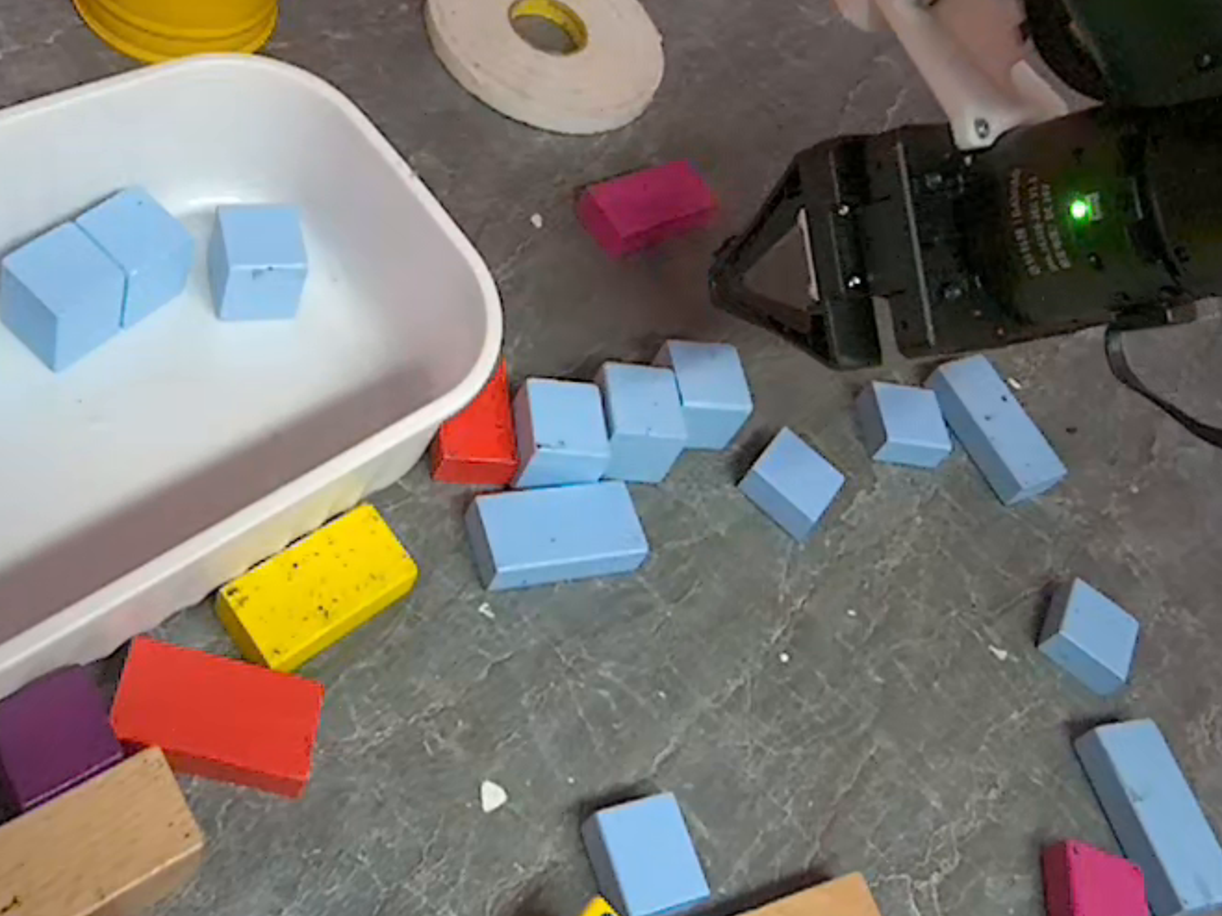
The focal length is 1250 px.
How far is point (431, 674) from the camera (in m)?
0.413
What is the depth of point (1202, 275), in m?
0.323
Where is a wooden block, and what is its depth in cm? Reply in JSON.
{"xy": [84, 861], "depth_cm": 32.3}
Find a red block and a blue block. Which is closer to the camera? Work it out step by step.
Red block: pixel (232, 722), depth ≈ 36.9 cm
Blue block: pixel (1146, 800), depth ≈ 44.1 cm
Compare the depths: 36.9 < 44.1
Answer: red block
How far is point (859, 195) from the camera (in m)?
0.380
